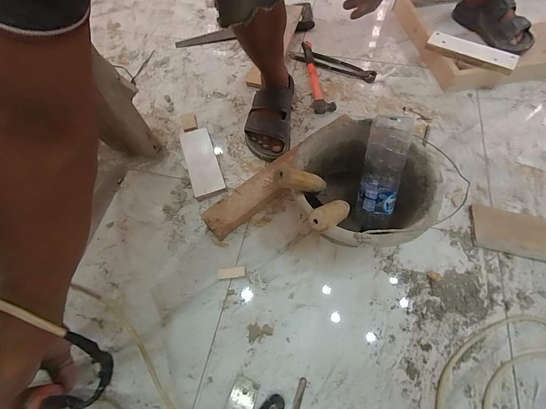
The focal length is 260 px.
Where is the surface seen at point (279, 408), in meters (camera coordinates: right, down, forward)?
(0.010, 0.318, 0.406)

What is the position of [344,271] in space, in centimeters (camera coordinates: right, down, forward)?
(14.1, 13.1, 51.3)

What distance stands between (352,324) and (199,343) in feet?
0.906

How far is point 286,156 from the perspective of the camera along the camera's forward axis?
1.931 ft

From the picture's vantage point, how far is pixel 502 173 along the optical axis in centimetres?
58.5

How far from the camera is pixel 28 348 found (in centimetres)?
29.3

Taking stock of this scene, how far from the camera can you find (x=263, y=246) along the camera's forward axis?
54.2cm

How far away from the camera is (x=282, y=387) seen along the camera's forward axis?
0.434 meters

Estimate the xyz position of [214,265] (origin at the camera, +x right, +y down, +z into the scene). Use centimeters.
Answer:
(-11.9, 12.5, 53.0)

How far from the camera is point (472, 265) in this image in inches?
19.83

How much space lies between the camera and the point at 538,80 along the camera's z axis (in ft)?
2.277

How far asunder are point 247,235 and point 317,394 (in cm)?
30.4

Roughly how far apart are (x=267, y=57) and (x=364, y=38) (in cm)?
46.8

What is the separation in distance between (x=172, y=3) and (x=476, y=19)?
97.1 cm

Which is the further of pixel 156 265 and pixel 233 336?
pixel 156 265

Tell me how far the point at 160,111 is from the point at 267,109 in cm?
30.9

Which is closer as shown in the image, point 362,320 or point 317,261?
point 362,320

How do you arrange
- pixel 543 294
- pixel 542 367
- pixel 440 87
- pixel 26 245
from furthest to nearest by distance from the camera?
pixel 440 87 > pixel 543 294 > pixel 542 367 > pixel 26 245

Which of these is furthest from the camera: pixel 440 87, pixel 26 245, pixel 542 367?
pixel 440 87

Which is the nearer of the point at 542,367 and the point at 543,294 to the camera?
the point at 542,367

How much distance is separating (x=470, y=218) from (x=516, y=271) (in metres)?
0.121

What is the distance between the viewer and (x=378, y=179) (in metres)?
0.448

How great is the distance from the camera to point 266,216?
22.42 inches
